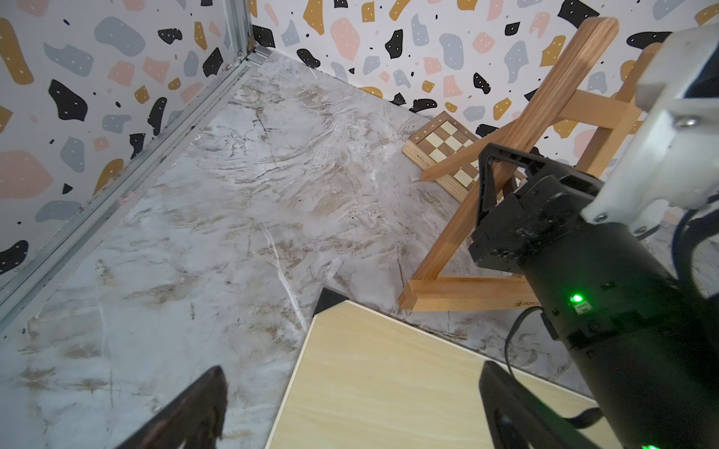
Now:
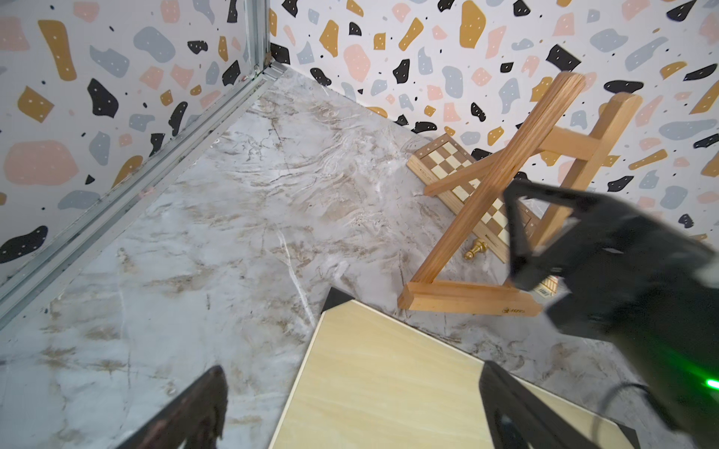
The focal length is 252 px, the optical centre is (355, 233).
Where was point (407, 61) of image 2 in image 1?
[400, 31]
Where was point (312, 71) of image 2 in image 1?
[299, 52]
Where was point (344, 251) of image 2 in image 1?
[337, 247]
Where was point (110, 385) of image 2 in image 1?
[92, 405]
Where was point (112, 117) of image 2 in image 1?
[82, 120]
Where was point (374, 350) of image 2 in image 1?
[371, 353]
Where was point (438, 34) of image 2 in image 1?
out of view
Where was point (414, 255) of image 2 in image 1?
[414, 247]
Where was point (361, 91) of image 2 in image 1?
[352, 70]
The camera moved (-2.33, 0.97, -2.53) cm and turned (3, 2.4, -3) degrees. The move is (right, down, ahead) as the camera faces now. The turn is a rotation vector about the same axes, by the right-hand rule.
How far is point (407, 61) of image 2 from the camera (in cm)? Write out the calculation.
In image 1: (400, 31)
Lens distortion: small, but non-square pixels can throw off triangulation
Depth ~ 47.0 cm
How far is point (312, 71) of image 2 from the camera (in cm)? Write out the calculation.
In image 1: (299, 52)
Lens distortion: small, but non-square pixels can throw off triangulation
Depth ~ 53.3 cm
